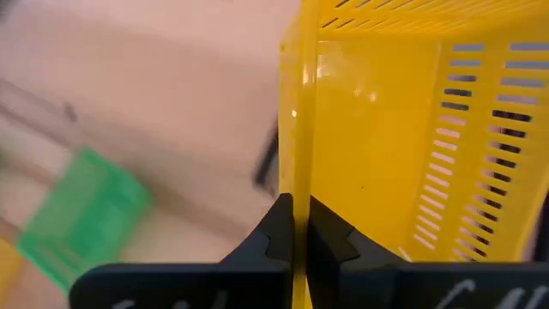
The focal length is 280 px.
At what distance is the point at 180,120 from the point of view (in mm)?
447

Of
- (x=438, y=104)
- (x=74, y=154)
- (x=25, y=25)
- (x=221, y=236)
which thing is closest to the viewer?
(x=438, y=104)

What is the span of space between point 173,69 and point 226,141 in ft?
0.554

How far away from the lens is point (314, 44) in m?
0.079

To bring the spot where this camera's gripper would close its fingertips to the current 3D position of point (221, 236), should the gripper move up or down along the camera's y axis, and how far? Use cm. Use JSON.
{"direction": "down", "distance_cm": 9.2}

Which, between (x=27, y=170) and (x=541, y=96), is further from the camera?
(x=27, y=170)

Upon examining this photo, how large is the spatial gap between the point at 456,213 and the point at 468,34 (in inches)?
5.00

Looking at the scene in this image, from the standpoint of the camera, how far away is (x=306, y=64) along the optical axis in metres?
0.079

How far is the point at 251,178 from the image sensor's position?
399 mm

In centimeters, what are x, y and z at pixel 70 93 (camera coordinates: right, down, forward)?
(-37.1, -11.7, 50.7)

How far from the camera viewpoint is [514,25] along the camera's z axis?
0.169 meters

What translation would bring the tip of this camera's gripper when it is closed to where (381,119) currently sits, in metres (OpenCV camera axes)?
(0.071, -0.046, 0.097)

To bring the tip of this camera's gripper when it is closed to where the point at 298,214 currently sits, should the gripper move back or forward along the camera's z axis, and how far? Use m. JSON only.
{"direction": "back", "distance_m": 0.024}

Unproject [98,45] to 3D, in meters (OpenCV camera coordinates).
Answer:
(-0.330, -0.212, 0.523)

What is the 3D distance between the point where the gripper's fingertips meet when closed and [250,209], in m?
0.285

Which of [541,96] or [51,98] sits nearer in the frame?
[541,96]

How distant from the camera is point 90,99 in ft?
1.620

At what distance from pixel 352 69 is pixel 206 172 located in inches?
11.14

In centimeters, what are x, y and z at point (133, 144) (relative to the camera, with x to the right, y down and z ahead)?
(-22.6, -1.9, 45.1)

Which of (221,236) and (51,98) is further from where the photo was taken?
(51,98)

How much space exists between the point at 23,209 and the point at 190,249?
30.6 centimetres

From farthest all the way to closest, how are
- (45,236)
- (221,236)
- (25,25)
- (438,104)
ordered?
(25,25), (45,236), (221,236), (438,104)

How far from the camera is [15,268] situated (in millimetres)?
421

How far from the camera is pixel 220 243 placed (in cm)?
38.0

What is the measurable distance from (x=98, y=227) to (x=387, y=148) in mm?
416

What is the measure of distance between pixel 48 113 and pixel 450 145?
62.2cm

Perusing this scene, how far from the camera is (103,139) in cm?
46.4
